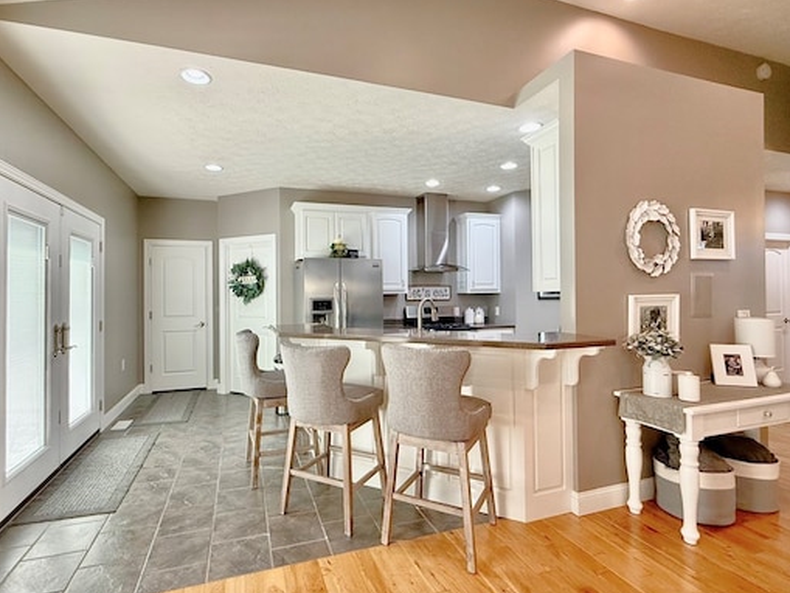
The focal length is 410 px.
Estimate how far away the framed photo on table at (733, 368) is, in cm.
258.2
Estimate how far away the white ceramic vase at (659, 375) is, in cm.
237.3
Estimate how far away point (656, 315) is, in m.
2.609
